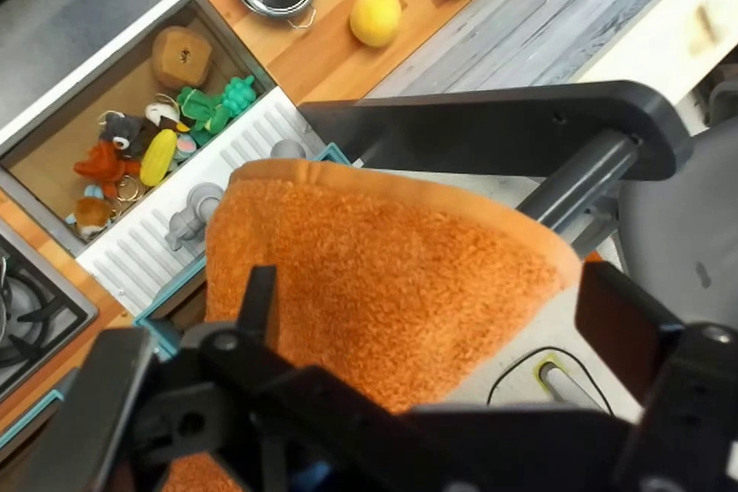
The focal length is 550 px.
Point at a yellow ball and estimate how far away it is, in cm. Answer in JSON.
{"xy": [377, 10], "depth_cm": 65.3}
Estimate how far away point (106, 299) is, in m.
0.650
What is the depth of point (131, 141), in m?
0.681
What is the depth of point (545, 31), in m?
0.443
